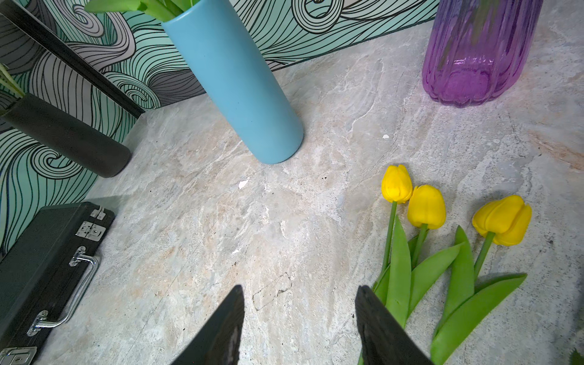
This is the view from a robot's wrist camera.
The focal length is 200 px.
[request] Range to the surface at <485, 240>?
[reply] That's 19.5 centimetres.
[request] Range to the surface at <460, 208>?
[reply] That's 23.0 centimetres.
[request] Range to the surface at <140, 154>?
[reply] That's 59.6 centimetres.
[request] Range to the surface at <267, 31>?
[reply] That's 50.0 centimetres.
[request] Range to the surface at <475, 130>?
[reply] That's 26.7 centimetres.
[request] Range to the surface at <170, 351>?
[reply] That's 27.4 centimetres.
